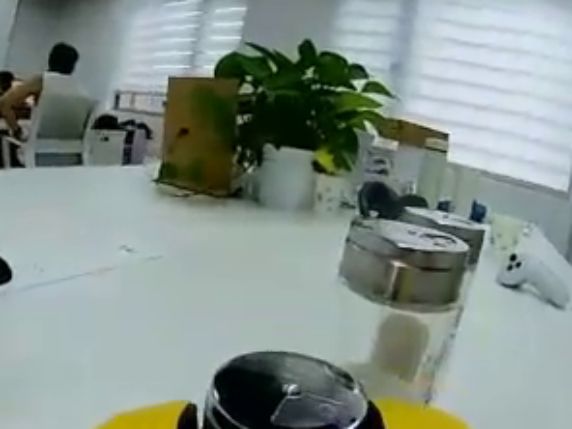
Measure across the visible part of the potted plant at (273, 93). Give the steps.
True size: about 35.1 cm
Edge pixels: (232, 52), (348, 169)
Apparent size = sqrt((348 - 232)^2 + (169 - 52)^2) = 165 px
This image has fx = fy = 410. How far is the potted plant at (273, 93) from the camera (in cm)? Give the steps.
Distance from the camera = focal length * true size / apparent size = 410 * 35.1 / 165 = 87.2 cm
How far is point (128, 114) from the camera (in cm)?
368.2
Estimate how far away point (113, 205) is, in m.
0.619
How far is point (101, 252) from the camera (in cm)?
41.4
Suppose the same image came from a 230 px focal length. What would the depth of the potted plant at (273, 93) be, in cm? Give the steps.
Distance from the camera = focal length * true size / apparent size = 230 * 35.1 / 165 = 48.9 cm
